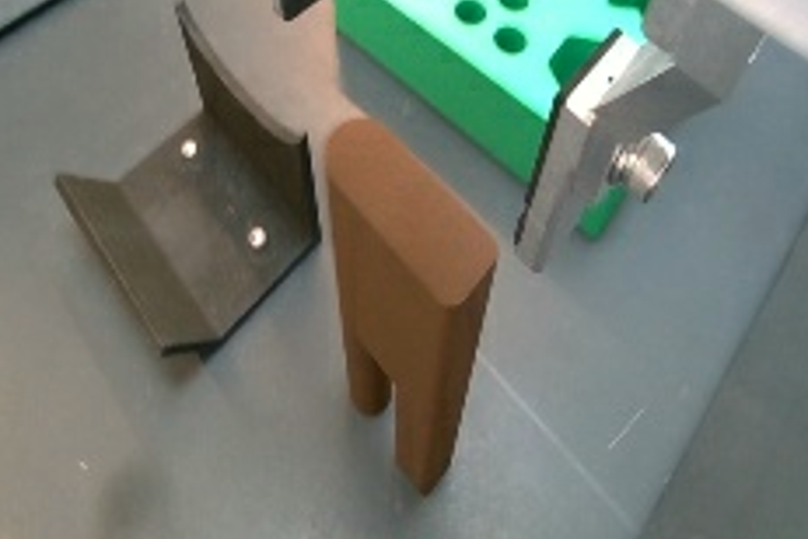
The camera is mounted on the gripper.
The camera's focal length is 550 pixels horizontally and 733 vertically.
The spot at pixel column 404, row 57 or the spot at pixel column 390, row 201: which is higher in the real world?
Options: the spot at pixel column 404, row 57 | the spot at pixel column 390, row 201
the spot at pixel column 390, row 201
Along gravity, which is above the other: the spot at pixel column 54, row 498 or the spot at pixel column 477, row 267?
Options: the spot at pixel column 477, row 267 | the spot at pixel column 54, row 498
the spot at pixel column 477, row 267
